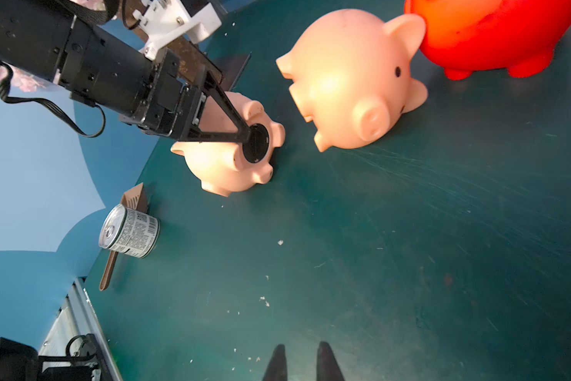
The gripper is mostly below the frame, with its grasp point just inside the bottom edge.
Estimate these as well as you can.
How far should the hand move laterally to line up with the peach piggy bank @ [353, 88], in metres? right: 0.046 metres
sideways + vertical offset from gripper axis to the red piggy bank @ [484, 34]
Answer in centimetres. right: 13.6 centimetres and up: 11.3 centimetres
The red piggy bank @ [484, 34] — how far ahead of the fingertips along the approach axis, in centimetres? 16.2 centimetres
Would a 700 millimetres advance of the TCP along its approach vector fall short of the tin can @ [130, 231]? no
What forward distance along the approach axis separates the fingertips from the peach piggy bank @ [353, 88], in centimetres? 17.0 centimetres
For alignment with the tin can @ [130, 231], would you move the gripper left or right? left
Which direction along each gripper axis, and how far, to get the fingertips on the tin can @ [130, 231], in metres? left: 0.282 metres, down: 0.131 metres and forward: 0.315 metres
